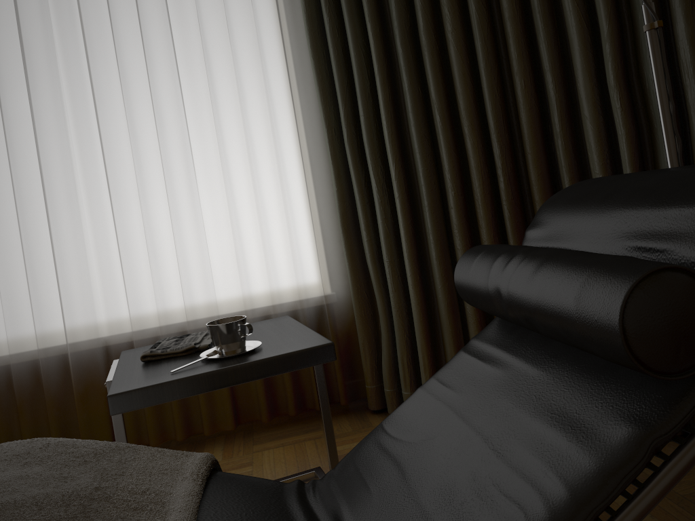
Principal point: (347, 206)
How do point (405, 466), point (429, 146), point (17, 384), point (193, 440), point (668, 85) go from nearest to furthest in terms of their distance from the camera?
point (405, 466), point (668, 85), point (429, 146), point (17, 384), point (193, 440)

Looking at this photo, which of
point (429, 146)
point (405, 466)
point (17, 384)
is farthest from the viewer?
point (17, 384)

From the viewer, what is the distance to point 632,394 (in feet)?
2.39

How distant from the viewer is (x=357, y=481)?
1031 mm

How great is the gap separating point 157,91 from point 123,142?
235mm

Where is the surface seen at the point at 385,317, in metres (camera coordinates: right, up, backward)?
(0.14, -0.42, -2.28)

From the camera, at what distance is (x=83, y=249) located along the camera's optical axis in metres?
2.29

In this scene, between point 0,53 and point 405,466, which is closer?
point 405,466

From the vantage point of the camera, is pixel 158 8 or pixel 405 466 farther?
pixel 158 8

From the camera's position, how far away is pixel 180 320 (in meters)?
2.36

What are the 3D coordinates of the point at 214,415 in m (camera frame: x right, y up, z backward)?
(-0.52, -0.82, -2.34)

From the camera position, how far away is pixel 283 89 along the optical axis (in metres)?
2.45

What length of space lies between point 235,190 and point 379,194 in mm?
595

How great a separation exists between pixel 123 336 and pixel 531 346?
1784mm

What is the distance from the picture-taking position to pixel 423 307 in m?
2.12

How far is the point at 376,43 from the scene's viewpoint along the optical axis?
7.03 feet

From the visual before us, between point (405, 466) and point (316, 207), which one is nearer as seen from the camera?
point (405, 466)

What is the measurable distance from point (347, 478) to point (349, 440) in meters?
1.13

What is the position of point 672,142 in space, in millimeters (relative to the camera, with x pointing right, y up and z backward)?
(673, 134, -1243)

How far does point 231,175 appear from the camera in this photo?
238 centimetres

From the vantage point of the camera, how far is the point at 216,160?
239 centimetres

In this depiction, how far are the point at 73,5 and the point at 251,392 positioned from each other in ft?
5.47

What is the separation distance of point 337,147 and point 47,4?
1236 millimetres
